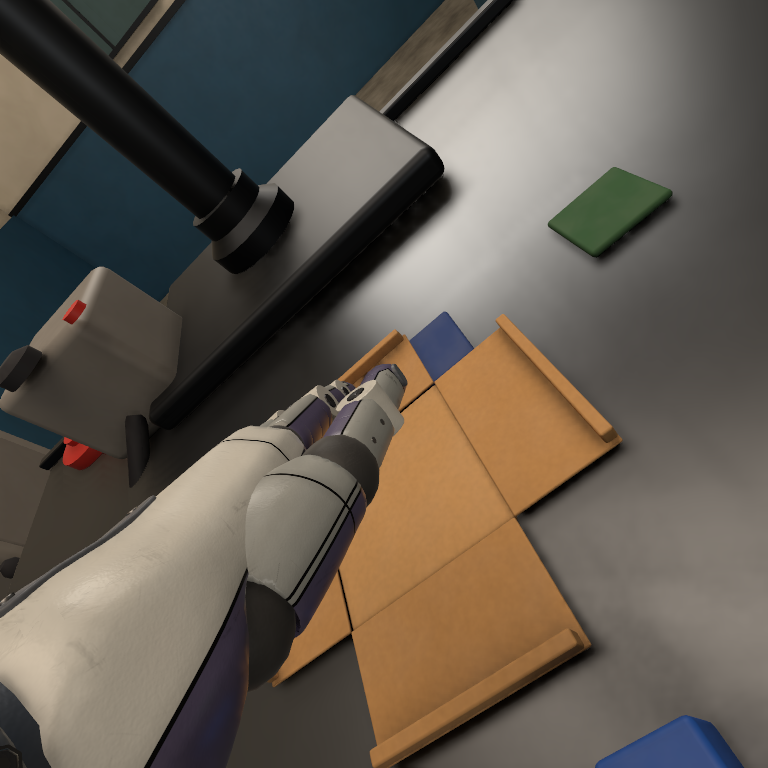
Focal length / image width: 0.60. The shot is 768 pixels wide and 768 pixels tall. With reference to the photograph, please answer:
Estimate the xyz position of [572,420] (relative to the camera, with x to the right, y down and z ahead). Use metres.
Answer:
(0.137, 0.026, 0.343)

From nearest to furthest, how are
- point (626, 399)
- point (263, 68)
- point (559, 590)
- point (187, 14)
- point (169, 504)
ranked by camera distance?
1. point (169, 504)
2. point (559, 590)
3. point (626, 399)
4. point (187, 14)
5. point (263, 68)

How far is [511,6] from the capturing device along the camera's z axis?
82.4 cm

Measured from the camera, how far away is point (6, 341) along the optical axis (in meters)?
3.167

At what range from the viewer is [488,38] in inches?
32.16

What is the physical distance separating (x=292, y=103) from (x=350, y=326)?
434.4cm

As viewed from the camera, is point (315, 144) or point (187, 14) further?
point (187, 14)

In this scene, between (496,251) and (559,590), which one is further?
(496,251)

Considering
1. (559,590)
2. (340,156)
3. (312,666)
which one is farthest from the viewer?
(340,156)

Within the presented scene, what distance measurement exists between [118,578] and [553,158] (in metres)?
0.586

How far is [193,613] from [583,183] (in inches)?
20.66

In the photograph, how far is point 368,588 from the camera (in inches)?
15.13

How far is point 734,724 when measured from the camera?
8.81 inches

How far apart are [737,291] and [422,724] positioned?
0.352 m

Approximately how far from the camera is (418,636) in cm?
33.4

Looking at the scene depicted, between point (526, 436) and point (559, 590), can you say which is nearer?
point (559, 590)

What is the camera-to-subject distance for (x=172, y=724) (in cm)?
6.4

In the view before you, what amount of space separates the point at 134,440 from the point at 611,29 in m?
0.916

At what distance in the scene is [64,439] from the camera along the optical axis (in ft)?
3.409

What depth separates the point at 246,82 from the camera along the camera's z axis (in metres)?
3.985

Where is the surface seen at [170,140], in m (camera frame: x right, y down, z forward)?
(-0.329, -0.375, 0.728)

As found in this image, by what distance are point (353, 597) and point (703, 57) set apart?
60.4 centimetres

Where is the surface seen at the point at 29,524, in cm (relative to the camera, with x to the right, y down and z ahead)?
(-119.2, 47.2, 159.0)
